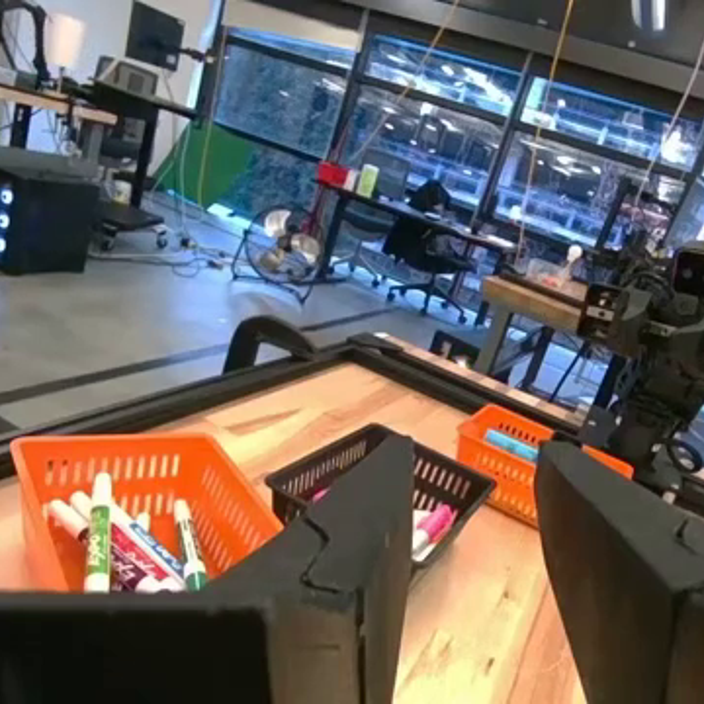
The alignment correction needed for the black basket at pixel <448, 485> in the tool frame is 1.0 cm right and 20.6 cm down.
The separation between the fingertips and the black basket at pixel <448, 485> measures 39.2 cm.
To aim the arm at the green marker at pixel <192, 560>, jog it 13.0 cm left and 15.7 cm down.
